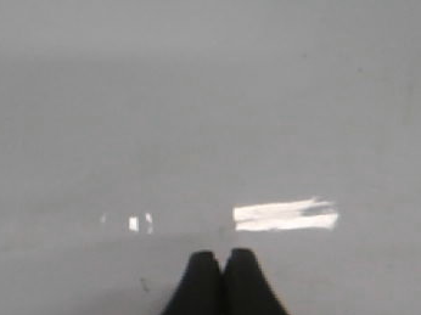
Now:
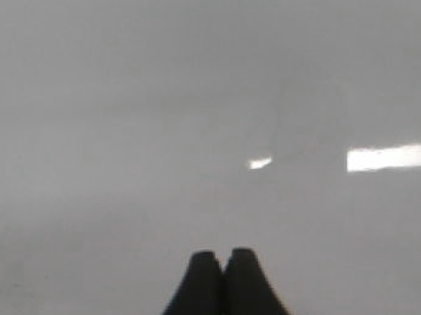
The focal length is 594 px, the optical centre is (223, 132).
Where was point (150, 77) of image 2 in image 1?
out of view
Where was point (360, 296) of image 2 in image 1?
[209, 118]
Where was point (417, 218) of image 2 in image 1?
[286, 28]
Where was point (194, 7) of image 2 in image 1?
out of view
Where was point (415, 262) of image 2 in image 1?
[278, 81]
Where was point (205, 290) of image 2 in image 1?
on the gripper
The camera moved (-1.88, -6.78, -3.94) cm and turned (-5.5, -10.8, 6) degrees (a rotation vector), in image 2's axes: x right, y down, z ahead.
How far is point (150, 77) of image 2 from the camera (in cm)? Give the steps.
Match in image 1: out of view, so can't triangulate
Estimated depth ≈ 18.8 cm
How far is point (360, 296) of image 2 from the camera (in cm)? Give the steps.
Match in image 1: (209, 118)
Lens distortion: small
With the camera's turn undone = (209, 118) rotated by (5.5, 10.8, -6) degrees = (318, 56)
Parallax in y = 56 - 296 = -240 px
Pixels from centre = 56 - 132 = -76 px
Depth = (focal length · move down - pixels from centre · move ahead) / parallax = (594 · (-6.78) - (-76) · (-3.94)) / (-240) = (-4027.32 - 299.44) / (-240) = -4326.76 / (-240) = 18.0 cm
